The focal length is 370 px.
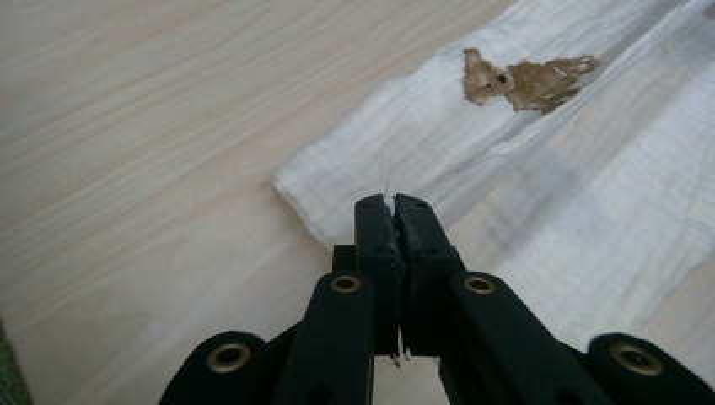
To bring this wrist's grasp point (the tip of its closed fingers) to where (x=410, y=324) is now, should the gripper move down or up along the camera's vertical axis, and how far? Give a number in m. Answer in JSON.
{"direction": "down", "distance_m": 0.019}

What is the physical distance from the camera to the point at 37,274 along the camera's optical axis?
16.5 cm

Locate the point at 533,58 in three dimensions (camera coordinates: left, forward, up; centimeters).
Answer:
(-10.9, 22.6, 9.0)

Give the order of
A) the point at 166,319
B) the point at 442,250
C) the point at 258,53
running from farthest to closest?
the point at 258,53
the point at 166,319
the point at 442,250

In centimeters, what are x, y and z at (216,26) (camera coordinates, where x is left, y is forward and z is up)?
(9.5, 24.4, 11.8)

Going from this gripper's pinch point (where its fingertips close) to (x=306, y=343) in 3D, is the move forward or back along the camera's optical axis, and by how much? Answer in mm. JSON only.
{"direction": "back", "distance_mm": 57}

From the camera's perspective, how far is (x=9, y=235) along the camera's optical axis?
17.4cm

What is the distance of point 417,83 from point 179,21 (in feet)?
0.552

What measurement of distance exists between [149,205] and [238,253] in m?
0.055

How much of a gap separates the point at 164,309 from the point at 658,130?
0.267m

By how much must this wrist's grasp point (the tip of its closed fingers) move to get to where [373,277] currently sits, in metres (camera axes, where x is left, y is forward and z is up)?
(0.006, -0.034, -0.009)

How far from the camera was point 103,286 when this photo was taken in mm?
162

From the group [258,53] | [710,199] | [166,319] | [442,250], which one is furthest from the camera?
[258,53]

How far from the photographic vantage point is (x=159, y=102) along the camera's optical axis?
0.212 m

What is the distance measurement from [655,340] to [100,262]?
24.4cm

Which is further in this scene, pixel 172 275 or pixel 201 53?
pixel 201 53

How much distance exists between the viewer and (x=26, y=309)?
158 millimetres

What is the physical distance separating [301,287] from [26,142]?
0.580ft

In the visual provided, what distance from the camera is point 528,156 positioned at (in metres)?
0.192

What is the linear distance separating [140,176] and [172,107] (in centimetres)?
4.7

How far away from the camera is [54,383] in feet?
0.473

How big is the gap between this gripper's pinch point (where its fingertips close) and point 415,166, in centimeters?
8.0

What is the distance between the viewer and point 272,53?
231mm

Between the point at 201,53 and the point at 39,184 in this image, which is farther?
the point at 201,53

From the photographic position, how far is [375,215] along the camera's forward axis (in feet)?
0.320

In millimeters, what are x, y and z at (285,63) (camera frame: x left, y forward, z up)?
(45, 227, 87)
